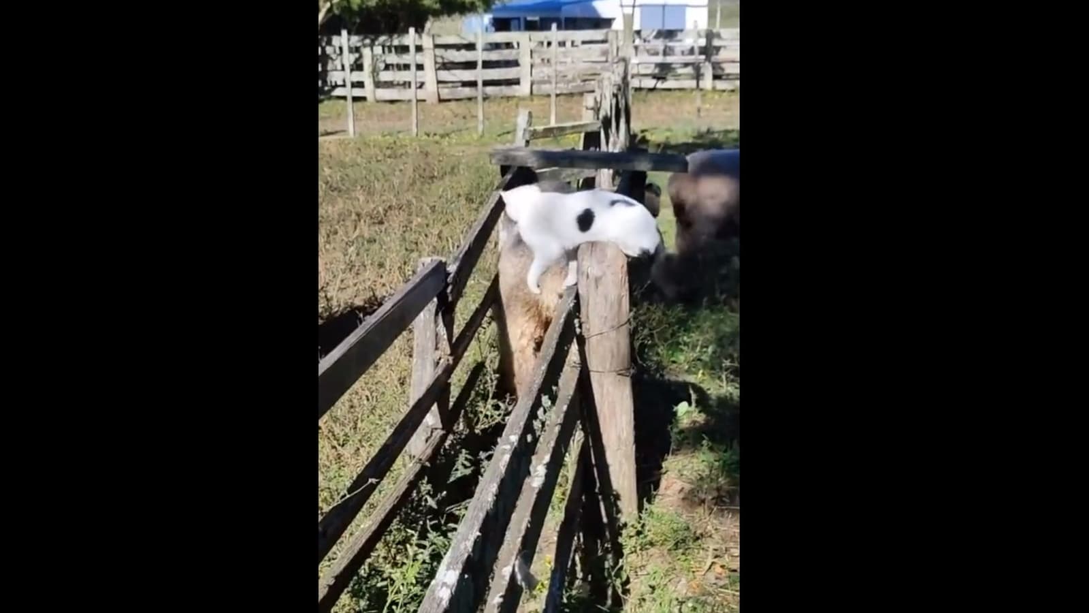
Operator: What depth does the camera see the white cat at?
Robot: 4.78 meters
